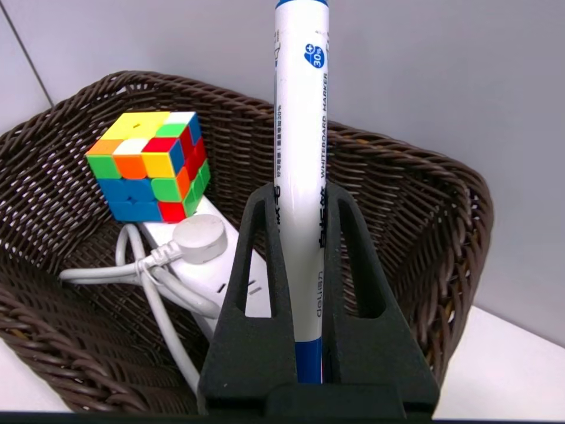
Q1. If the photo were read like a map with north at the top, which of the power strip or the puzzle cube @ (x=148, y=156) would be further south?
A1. The power strip

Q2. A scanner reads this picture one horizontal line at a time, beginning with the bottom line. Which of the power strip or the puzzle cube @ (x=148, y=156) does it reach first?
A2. The power strip

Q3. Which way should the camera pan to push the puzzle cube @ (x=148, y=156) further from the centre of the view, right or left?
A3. Right

